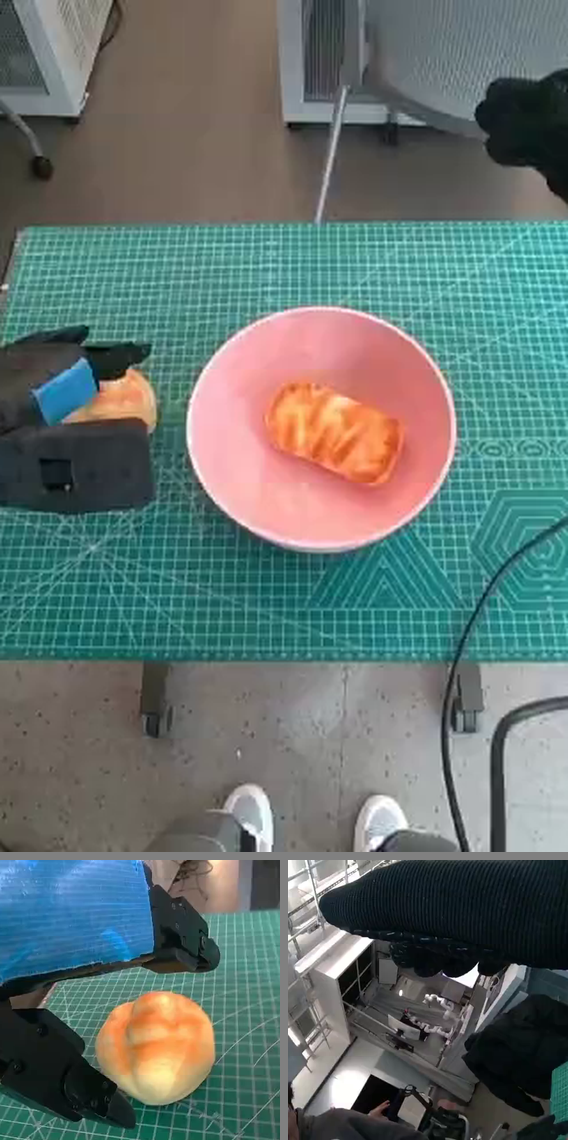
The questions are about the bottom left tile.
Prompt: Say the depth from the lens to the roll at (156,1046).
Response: 6.4 inches.

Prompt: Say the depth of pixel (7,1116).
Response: 7.7 inches.

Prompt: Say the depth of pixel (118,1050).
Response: 6.8 inches.

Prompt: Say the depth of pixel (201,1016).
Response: 7.0 inches.

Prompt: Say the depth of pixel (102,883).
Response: 2.8 inches.

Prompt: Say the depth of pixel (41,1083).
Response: 3.2 inches.

